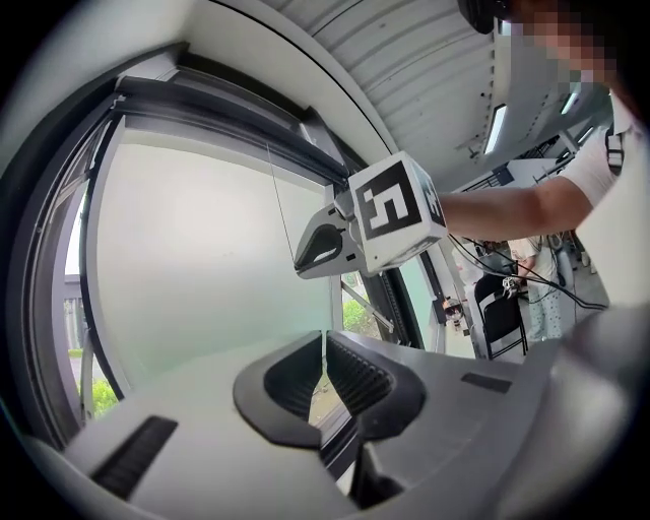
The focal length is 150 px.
depth reading for the point at <371, 206>: 0.126 m
the point at <345, 210> depth: 0.151 m
camera depth of the point at <271, 168>: 0.471 m
measured depth of the point at <301, 153>: 0.458 m
